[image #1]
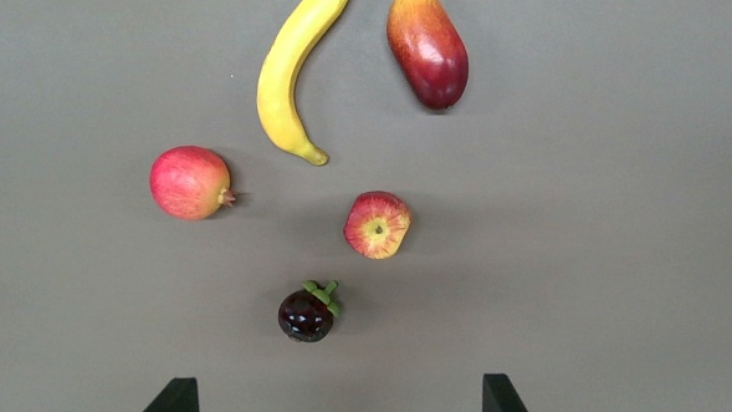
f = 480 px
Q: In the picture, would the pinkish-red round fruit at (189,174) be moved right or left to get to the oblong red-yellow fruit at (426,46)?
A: right
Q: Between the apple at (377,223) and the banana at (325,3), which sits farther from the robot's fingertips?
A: the banana
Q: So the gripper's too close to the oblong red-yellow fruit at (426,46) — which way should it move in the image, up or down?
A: down
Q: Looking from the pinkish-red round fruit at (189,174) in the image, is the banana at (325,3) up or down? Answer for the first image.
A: up
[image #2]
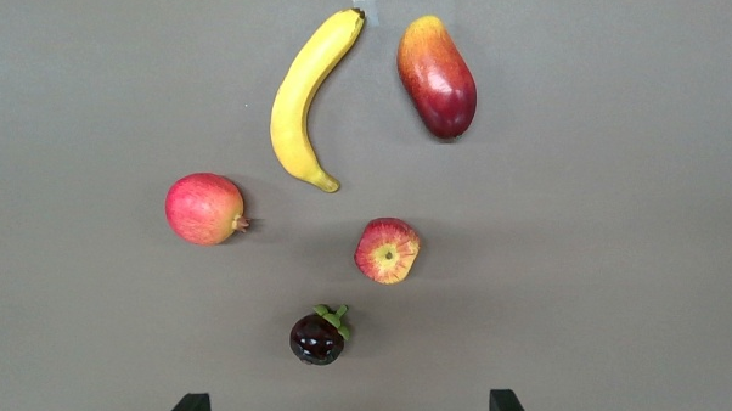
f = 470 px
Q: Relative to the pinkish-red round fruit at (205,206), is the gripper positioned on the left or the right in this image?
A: right
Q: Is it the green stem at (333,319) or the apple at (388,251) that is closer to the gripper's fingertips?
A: the apple
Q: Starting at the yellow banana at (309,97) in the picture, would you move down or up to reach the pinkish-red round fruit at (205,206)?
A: down
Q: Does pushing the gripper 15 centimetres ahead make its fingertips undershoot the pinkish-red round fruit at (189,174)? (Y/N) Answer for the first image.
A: Y
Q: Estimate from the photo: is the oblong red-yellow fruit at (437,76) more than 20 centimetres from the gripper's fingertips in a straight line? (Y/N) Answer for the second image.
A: Y
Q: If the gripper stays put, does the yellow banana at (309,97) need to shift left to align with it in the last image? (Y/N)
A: N
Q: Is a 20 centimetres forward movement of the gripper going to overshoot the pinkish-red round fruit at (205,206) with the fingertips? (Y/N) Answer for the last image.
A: N
